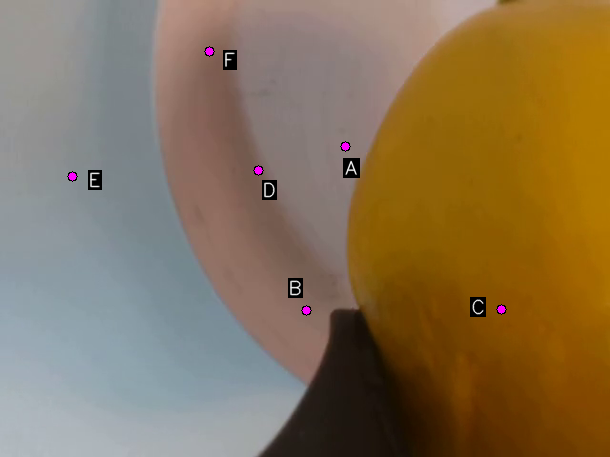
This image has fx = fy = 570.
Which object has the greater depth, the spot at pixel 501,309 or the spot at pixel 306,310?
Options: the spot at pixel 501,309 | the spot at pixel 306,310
the spot at pixel 306,310
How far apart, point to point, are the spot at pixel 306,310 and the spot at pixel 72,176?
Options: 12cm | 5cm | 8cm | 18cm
8cm
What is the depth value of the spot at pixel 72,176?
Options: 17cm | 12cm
17cm
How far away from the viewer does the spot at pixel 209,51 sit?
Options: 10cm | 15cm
15cm
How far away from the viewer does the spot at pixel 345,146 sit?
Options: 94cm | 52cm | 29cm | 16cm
16cm
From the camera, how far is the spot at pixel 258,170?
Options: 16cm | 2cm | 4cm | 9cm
16cm
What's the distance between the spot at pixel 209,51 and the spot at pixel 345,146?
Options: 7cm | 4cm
4cm
